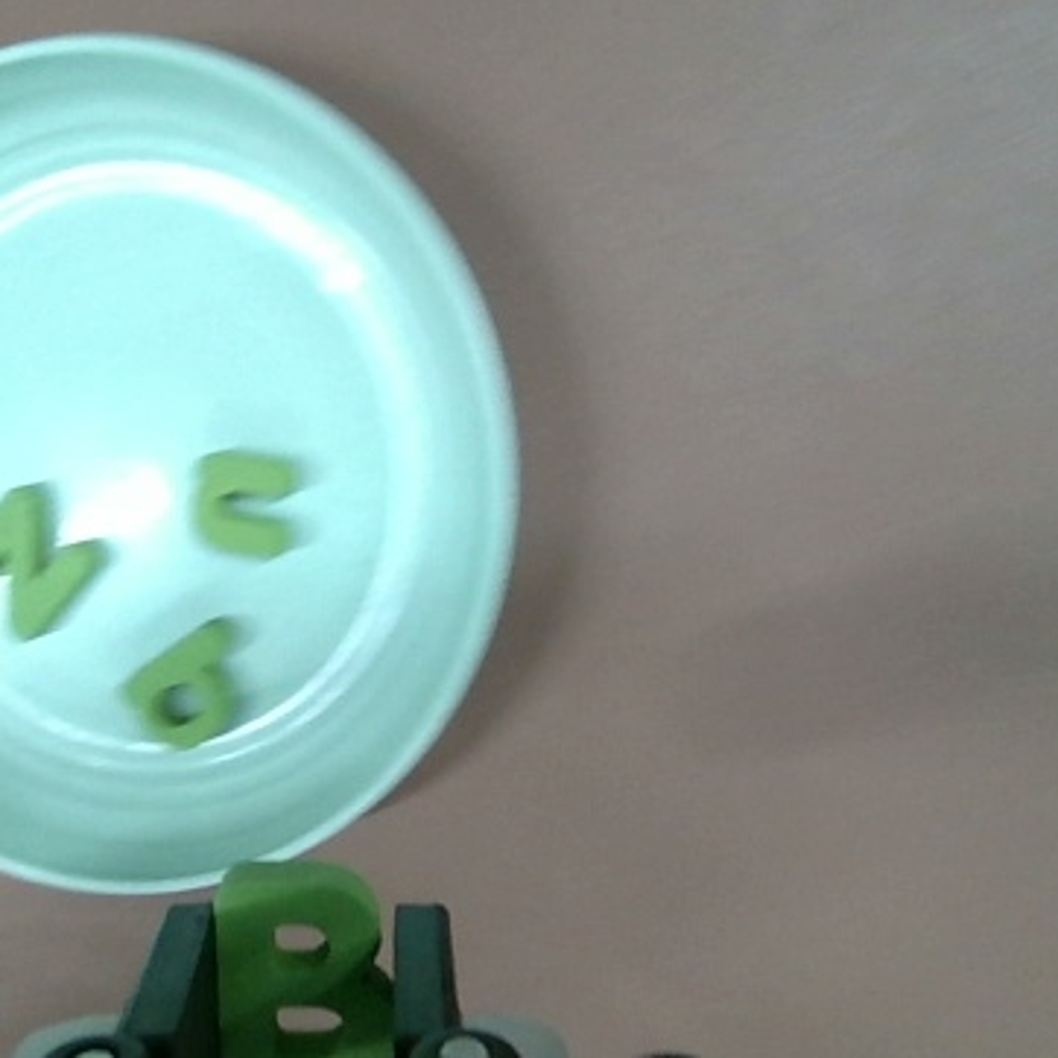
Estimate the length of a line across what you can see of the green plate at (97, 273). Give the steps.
Physical size ≈ 19.7 cm
Edge pixels: (118, 36), (118, 889)
Size in pixels = 889 − 36 = 853 px
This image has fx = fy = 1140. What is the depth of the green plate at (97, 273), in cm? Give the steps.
Depth = focal length × physical size / size in pixels = 1140 × 19.7 / 853 = 26.3 cm
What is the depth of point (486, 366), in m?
0.24
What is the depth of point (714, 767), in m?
0.27
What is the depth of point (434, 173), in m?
0.26
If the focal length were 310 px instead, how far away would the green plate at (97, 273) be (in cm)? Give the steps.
Depth = focal length × physical size / size in pixels = 310 × 19.7 / 853 = 7.2 cm
